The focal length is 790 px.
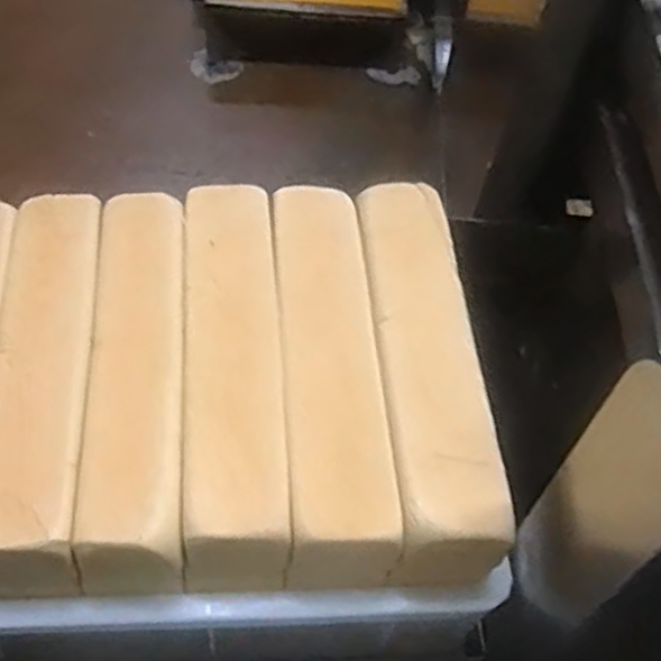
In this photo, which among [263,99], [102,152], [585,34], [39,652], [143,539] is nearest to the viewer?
[143,539]

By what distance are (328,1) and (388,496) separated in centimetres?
170.3

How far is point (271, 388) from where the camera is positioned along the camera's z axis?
2.062ft

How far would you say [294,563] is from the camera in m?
0.578

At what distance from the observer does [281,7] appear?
191.5 cm

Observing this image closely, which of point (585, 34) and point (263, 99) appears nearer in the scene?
point (585, 34)

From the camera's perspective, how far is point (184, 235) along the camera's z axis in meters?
0.697

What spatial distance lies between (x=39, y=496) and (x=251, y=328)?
0.219m

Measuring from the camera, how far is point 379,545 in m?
0.560

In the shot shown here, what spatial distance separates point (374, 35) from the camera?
1.964 meters

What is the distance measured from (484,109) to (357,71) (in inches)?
36.96

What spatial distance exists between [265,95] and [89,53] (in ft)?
1.537

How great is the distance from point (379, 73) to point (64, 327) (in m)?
1.624

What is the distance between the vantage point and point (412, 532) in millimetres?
558

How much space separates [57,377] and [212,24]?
165.0 cm

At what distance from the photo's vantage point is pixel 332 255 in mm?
700

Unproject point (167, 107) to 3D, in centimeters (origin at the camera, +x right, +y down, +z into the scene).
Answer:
(-38.8, -53.0, 186.4)

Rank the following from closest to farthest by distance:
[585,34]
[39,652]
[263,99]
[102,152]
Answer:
1. [39,652]
2. [585,34]
3. [102,152]
4. [263,99]

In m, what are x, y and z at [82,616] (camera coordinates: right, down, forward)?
(-0.183, 0.211, 0.561)

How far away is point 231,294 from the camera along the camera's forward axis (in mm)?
675

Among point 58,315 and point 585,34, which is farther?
point 585,34

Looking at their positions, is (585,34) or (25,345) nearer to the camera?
(25,345)

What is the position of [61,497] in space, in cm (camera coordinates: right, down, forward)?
(-19.1, 11.9, 54.1)
